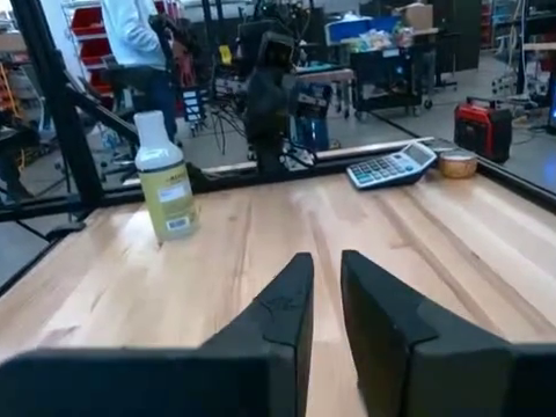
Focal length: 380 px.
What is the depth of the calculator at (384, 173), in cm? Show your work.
Physical size ~ 14.7 cm
Edge pixels: (354, 185), (435, 154)
Size in pixels = sqrt((435 - 354)**2 + (185 - 154)**2) = 87 px
Depth = focal length * physical size / size in pixels = 380 * 14.7 / 87 = 64.2 cm
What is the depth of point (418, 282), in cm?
38.7
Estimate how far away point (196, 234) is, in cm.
56.3
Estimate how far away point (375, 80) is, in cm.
399.5
